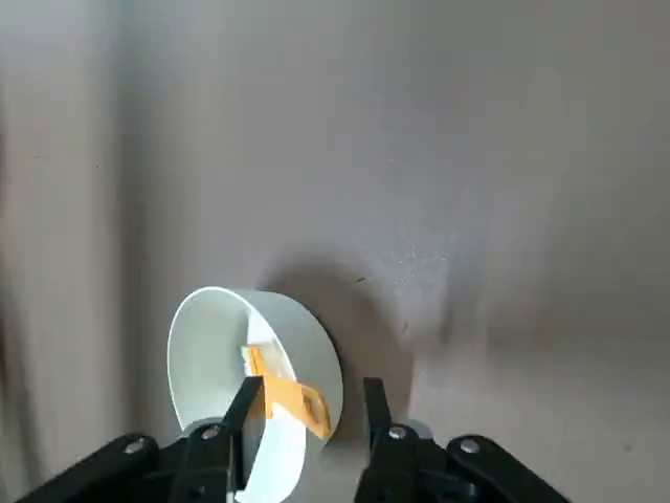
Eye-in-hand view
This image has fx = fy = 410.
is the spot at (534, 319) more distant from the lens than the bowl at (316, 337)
Nope.
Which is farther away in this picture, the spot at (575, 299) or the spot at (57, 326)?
The spot at (57, 326).
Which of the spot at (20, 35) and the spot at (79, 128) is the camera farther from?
The spot at (20, 35), I'd say.
